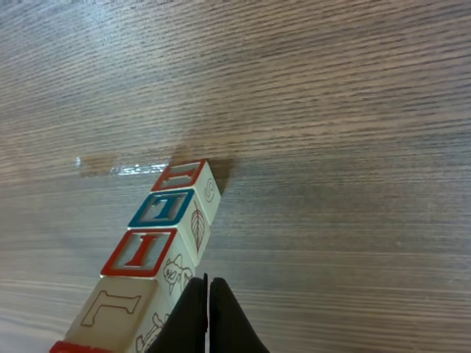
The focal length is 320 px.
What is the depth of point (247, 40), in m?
0.153
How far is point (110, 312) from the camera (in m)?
0.121
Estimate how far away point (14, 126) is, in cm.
22.7
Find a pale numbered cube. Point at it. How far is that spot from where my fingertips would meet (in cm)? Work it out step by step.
Where the fingertips would meet: pixel (207, 292), depth ≈ 9.5 cm
Pale numbered cube: pixel (185, 176), depth ≈ 18.9 cm
Ahead = object depth − fingertip depth = 18.9 − 9.5 = 9.4 cm
Right of the fingertips ≈ -1.3 cm
Down from the fingertips ≈ -3.5 cm
Total distance = √(ahead² + right² + down²) = √(9.4² + (-1.3)² + (-3.5)²) = 10.1 cm
